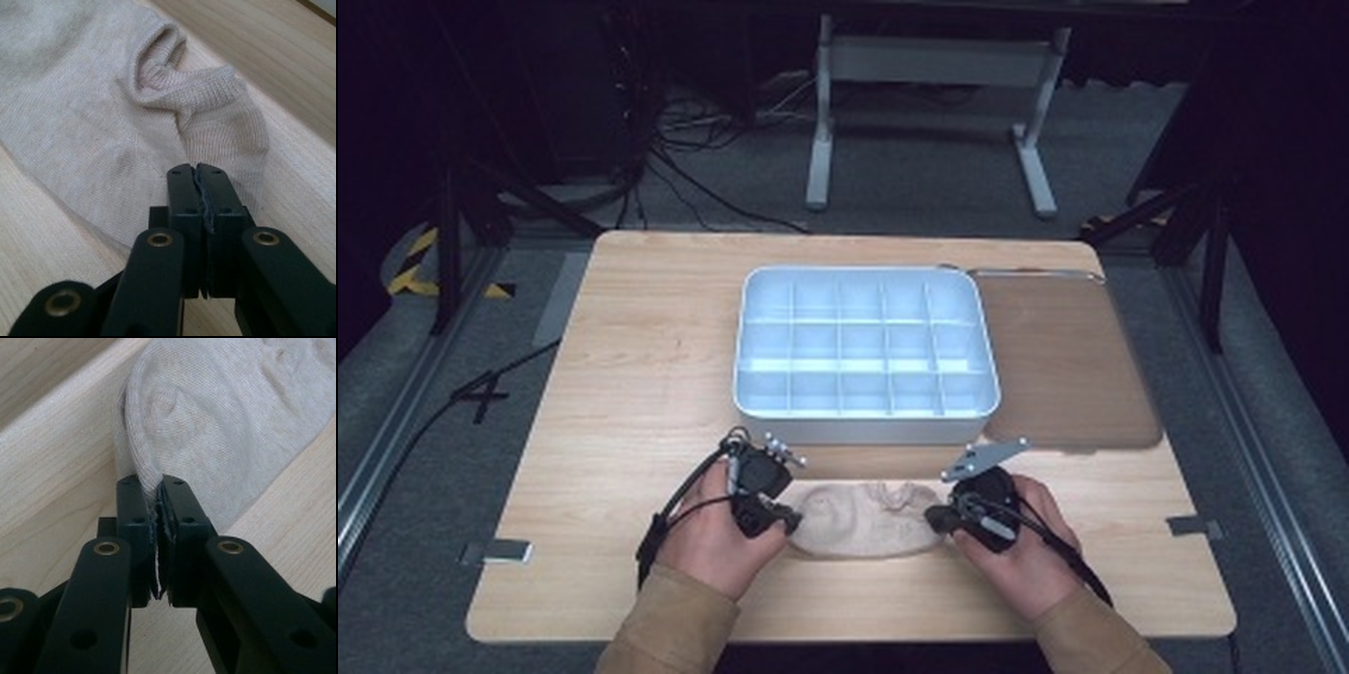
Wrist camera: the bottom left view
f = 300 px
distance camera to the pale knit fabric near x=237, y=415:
14.1cm
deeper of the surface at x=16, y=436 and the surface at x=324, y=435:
the surface at x=324, y=435
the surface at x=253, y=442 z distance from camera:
14.3cm
